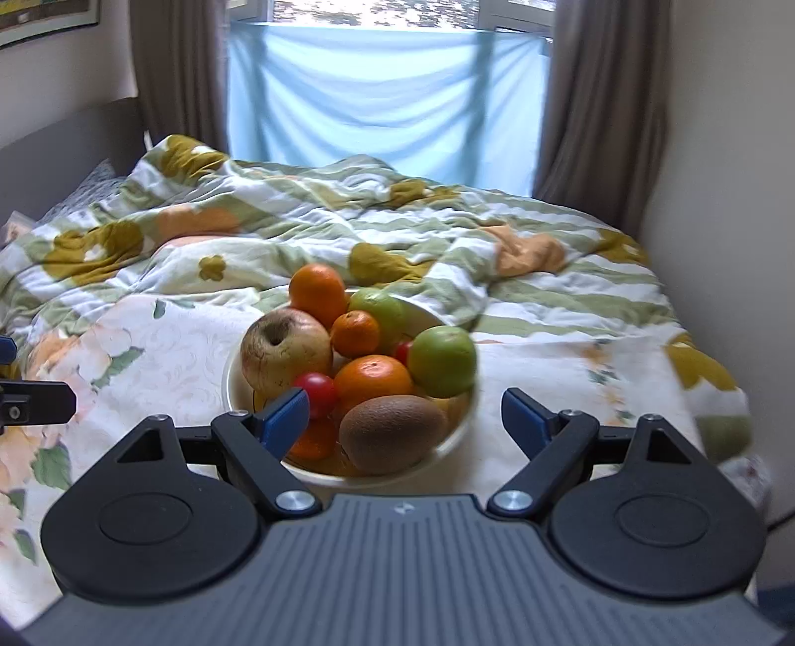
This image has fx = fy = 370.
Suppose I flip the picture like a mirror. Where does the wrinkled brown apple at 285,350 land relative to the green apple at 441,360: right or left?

Right

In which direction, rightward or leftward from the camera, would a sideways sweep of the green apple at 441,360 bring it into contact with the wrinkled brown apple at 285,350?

Leftward

